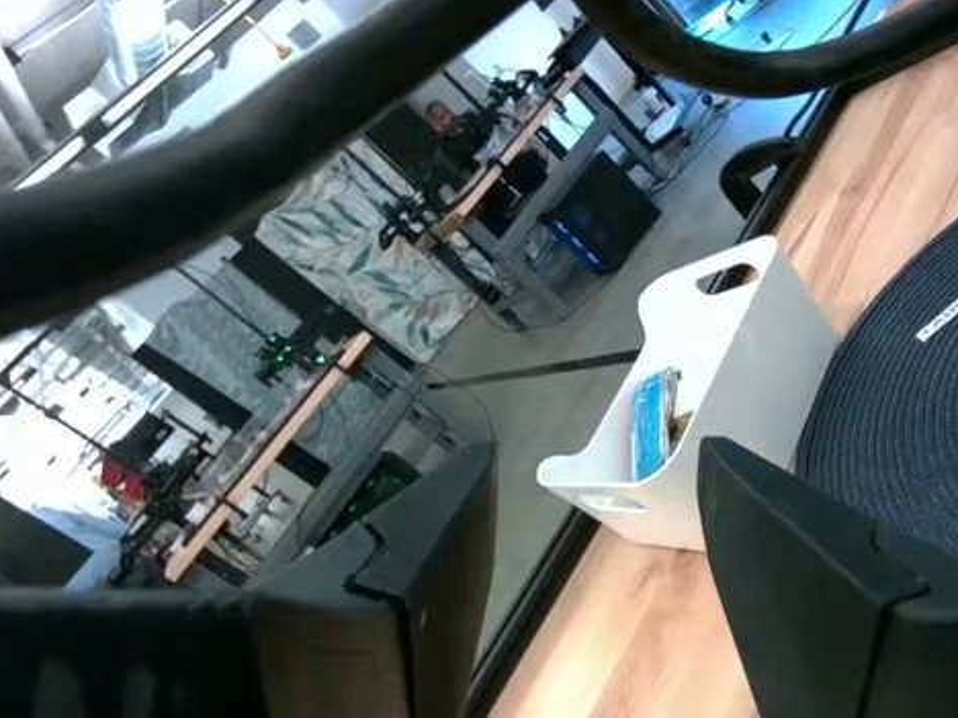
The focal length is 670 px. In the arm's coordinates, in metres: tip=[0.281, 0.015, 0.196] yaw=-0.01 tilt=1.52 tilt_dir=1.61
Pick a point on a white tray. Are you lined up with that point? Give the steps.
White tray: pixel (703, 399)
Spot straight below the gripper: below the picture
Error right in the picture ≈ -0.016 m
Error up in the picture ≈ 0.224 m
Picture right, in the arm's axes = (cos(yaw), sin(yaw)) = (cos(-0.01), sin(-0.01)) = (1.000, -0.010)
Picture up, in the arm's axes = (-sin(yaw), cos(yaw)) = (0.010, 1.000)
Move = error right * picture right + error up * picture up = -0.016 * (1.000, -0.010) + 0.224 * (0.010, 1.000) = (-0.014, 0.224) m
New position = tip + move = (0.281, 0.015) + (-0.014, 0.224) = (0.267, 0.239) m
Distance to move = sqrt((-0.014)^2 + 0.224^2) = 0.224 m
Lined up (within 0.02 m)? 0.224 >= 0.02, so no
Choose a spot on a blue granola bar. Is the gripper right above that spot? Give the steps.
Blue granola bar: pixel (654, 424)
Spot straight below the gripper: below the picture
Error right in the picture ≈ -0.068 m
Error up in the picture ≈ 0.312 m
Picture right, in the arm's axes = (cos(yaw), sin(yaw)) = (cos(-0.01), sin(-0.01)) = (1.000, -0.010)
Picture up, in the arm's axes = (-sin(yaw), cos(yaw)) = (0.010, 1.000)
Move = error right * picture right + error up * picture up = -0.068 * (1.000, -0.010) + 0.312 * (0.010, 1.000) = (-0.065, 0.313) m
New position = tip + move = (0.281, 0.015) + (-0.065, 0.313) = (0.216, 0.328) m
Distance to move = sqrt((-0.065)^2 + 0.313^2) = 0.320 m
Lined up (within 0.02 m)? 0.320 >= 0.02, so no
